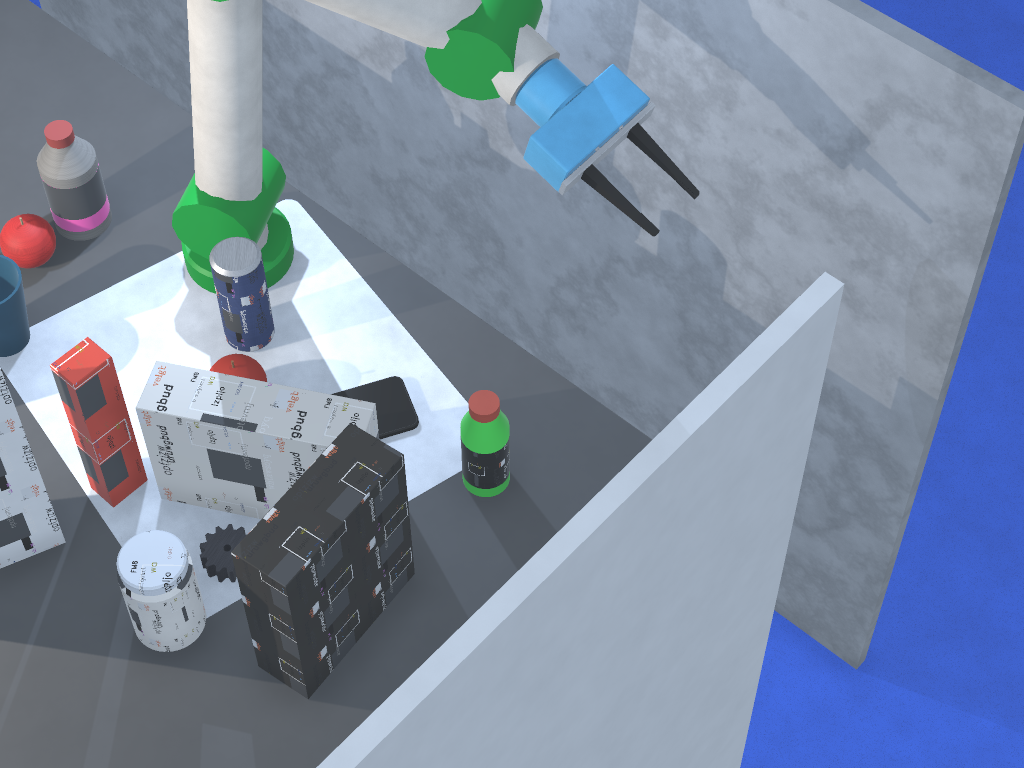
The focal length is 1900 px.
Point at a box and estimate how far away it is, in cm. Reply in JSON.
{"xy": [326, 559], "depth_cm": 165.7}
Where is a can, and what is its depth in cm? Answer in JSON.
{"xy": [242, 293], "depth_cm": 193.9}
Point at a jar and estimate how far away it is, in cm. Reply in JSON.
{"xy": [161, 590], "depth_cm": 172.0}
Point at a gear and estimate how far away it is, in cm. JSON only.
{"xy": [220, 552], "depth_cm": 185.2}
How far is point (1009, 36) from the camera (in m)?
3.310
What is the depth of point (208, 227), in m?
1.991
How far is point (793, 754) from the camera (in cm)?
251.1
